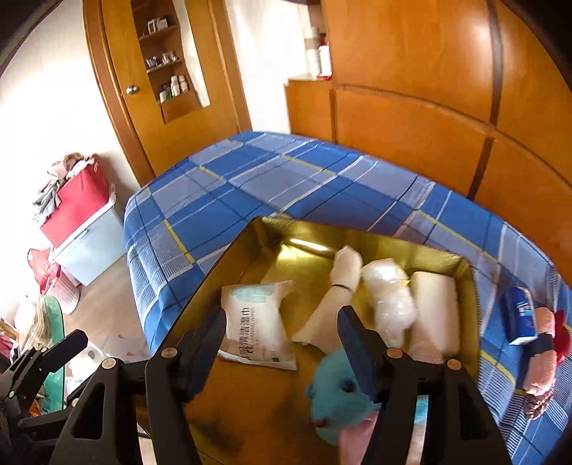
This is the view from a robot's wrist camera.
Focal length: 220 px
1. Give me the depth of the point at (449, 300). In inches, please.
7.2
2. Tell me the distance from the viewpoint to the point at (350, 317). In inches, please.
3.9
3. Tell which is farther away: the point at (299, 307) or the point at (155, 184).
point at (155, 184)
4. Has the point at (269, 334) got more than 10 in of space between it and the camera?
No
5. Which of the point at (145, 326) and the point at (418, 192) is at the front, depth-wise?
point at (145, 326)
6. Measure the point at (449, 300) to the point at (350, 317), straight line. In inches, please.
6.8
